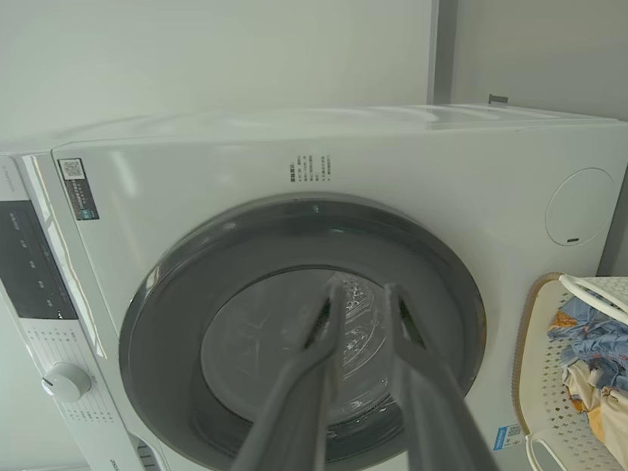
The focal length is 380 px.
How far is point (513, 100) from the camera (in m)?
0.757
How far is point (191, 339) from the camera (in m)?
0.448
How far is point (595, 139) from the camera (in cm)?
45.4
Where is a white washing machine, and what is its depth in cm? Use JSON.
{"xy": [170, 226], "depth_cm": 41.3}
